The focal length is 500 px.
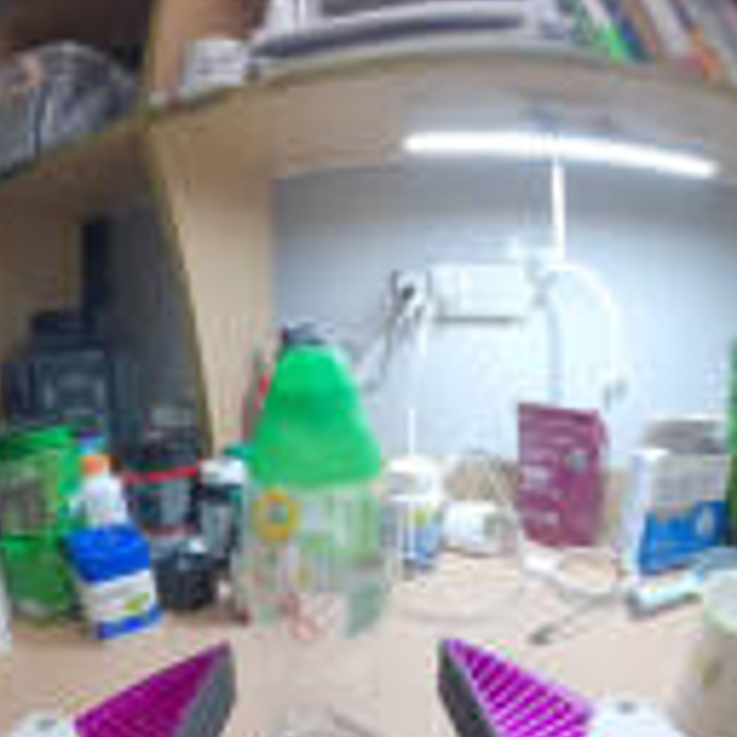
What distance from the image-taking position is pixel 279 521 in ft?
0.595

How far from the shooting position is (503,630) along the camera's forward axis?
361 millimetres

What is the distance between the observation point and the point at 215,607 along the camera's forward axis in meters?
0.394

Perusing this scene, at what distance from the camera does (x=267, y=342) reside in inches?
25.71

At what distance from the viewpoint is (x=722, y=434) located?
45.0cm

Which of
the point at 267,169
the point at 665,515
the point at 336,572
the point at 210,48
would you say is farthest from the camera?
the point at 267,169

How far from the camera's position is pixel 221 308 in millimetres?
542

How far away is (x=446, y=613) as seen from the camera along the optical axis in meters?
0.394

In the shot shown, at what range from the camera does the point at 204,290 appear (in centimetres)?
51.0

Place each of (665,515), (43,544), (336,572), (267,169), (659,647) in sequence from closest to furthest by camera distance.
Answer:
(336,572), (659,647), (43,544), (665,515), (267,169)

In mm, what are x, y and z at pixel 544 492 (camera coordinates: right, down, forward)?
(197, 131, 525)

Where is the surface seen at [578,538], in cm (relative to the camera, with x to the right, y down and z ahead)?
(23.6, 17.8, 50.0)

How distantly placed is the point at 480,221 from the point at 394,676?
1.958ft

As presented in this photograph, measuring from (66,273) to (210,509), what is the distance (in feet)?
1.761

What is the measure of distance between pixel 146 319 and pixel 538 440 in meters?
0.659

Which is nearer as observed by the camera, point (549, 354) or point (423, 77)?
point (423, 77)

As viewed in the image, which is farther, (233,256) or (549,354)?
(549,354)

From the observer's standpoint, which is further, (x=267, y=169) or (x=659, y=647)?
(x=267, y=169)

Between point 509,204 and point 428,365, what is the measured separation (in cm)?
26.7

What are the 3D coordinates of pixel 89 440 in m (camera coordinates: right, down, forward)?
(-0.318, 0.072, 0.509)

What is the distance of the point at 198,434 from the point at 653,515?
1.617 feet

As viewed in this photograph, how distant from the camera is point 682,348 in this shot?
63.9cm

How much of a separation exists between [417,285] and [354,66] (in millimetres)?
383
